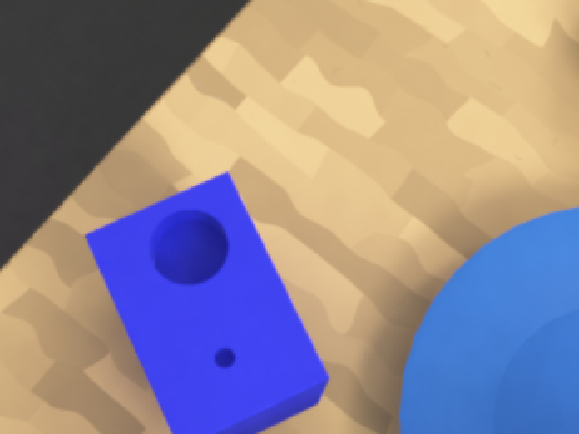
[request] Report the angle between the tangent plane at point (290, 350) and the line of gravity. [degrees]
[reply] 90°
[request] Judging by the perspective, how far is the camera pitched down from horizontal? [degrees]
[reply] 72°
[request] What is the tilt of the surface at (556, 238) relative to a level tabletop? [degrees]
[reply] 16°
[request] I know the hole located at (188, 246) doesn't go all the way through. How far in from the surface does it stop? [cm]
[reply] 1.1 cm
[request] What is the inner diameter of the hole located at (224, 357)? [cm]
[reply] 0.6 cm
